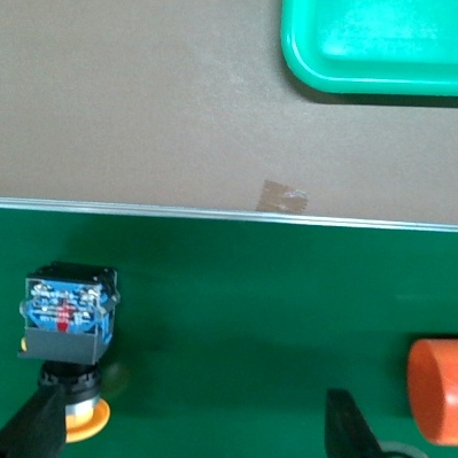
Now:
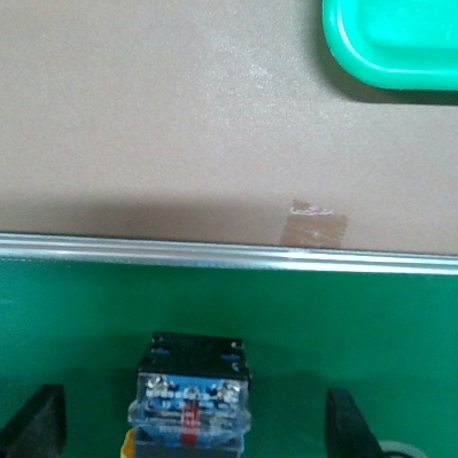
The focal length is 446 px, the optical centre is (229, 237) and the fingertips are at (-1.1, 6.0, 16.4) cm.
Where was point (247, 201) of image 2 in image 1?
[229, 180]
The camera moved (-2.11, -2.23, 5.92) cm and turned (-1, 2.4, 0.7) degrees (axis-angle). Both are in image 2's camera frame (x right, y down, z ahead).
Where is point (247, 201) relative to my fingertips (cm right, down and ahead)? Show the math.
Same point in image 1: (229, 180)
Lens distortion: small
With the camera's turn undone = (229, 180) rotated by (1, -2.4, -0.7) degrees = (210, 172)
Shift in x = 210 - 247 = -37 px
Pixels from centre = 210 - 229 = -19 px
Depth = (focal length · move right - pixels from centre · move ahead) / shift = (446 · (-2.11) - (-19) · 5.92) / (-37) = (-941.06 - (-112.48)) / (-37) = -828.58 / (-37) = 22.4 cm
Right of the camera = (x - centre x) · depth / focal length = (247 - 229) · 22.4 / 446 = 0.9 cm
Down from the camera = (y - centre y) · depth / focal length = (201 - 237) · 22.4 / 446 = -1.8 cm
Offset = (right, down, depth) - fingertips = (0.9, -1.8, 22.4) - (-1.1, 6.0, 16.4) = (2.0, -7.8, 6.0) cm
Between the fingers? no
